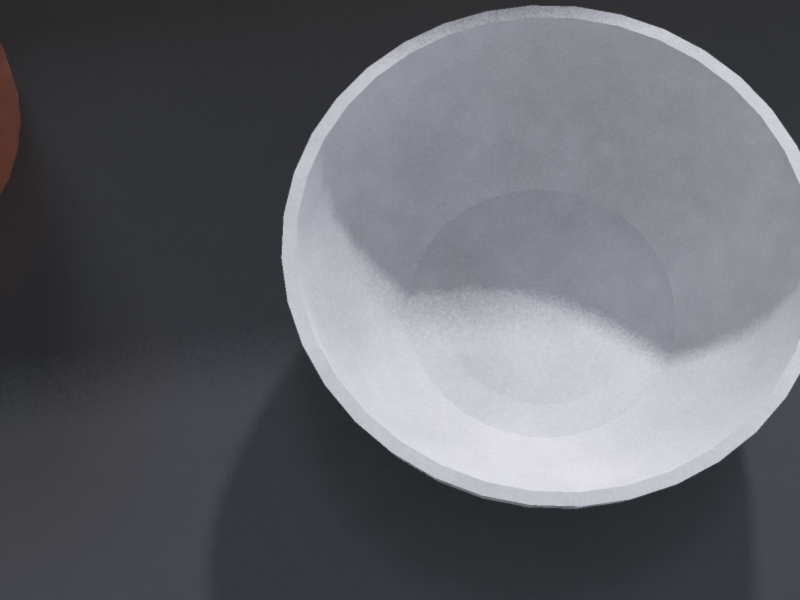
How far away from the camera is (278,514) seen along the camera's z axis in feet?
1.489

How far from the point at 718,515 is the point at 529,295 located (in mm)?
66

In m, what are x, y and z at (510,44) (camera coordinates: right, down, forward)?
(0.025, -0.058, 0.459)

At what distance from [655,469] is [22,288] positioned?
0.154 metres

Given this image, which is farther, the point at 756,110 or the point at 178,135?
the point at 178,135

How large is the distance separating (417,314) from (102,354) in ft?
0.241

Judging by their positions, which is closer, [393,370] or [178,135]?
[393,370]

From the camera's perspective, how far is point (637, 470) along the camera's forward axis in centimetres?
43.4

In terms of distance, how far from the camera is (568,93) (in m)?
0.469

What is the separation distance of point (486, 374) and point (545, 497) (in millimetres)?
58

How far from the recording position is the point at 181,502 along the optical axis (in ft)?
1.492

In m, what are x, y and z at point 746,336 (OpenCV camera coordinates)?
(0.077, 0.008, 0.450)

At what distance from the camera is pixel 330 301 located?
1.466ft

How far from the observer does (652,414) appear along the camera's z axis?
0.454 m

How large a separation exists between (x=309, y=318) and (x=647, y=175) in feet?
0.313

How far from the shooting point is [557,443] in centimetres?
45.4

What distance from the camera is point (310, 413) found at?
0.463 metres

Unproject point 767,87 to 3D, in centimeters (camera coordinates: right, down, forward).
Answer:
(9.0, -5.2, 49.6)

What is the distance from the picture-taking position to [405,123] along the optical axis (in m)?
0.463

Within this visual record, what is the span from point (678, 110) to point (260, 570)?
14.1 cm
